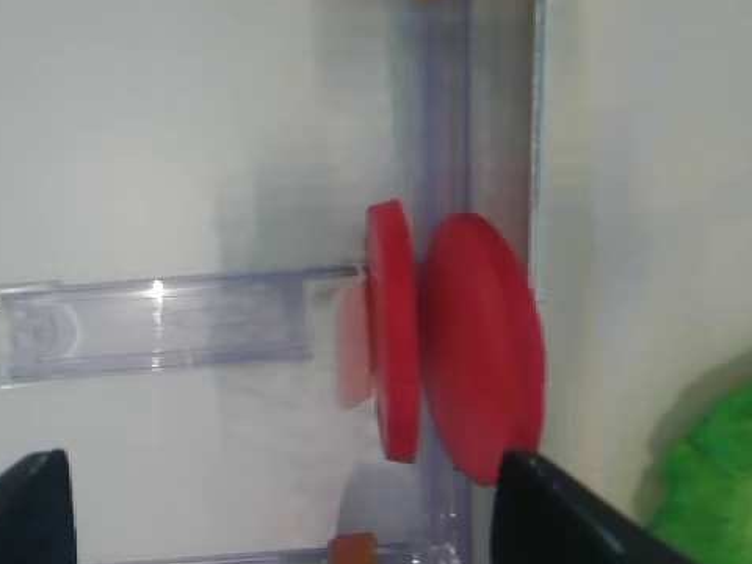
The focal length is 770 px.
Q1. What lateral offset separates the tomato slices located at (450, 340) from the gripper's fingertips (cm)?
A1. 4.9 cm to the right.

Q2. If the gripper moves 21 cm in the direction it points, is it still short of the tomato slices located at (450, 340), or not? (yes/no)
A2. No.

